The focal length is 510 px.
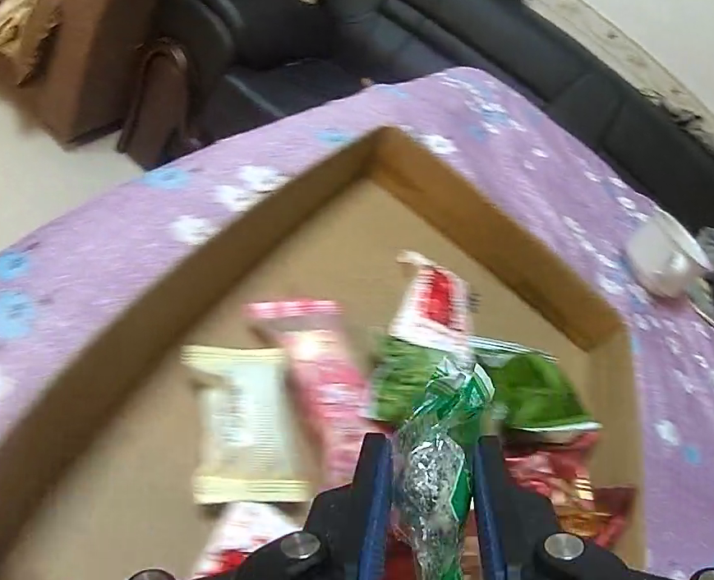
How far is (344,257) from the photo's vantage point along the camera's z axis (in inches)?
9.68

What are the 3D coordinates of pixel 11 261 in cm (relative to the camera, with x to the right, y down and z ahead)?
(-12.9, -1.2, 15.5)

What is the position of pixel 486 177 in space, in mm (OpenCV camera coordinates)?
(105, -94, 402)

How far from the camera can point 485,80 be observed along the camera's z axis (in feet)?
2.068

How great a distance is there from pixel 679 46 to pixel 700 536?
1.670 metres

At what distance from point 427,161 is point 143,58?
1198 millimetres

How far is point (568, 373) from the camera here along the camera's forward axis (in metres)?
0.281

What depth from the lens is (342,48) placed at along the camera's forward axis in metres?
1.398

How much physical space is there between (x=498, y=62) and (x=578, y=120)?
293 millimetres

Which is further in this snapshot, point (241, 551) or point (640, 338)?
point (640, 338)

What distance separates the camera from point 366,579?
71 millimetres

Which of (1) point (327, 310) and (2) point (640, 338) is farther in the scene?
(2) point (640, 338)

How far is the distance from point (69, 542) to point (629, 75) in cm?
181.9

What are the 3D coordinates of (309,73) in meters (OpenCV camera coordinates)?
(-0.143, -0.582, 1.280)

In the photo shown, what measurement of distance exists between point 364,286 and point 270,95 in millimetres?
986

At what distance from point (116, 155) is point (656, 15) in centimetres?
173.4

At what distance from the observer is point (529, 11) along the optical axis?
1.353 m

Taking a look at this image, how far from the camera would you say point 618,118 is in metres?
1.315

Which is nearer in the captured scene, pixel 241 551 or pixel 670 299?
pixel 241 551

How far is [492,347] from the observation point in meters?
0.227

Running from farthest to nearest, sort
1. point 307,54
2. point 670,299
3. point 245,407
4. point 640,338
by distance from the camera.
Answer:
1. point 307,54
2. point 670,299
3. point 640,338
4. point 245,407

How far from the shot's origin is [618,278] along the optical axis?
1.382ft

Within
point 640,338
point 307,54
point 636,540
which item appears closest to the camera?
point 636,540
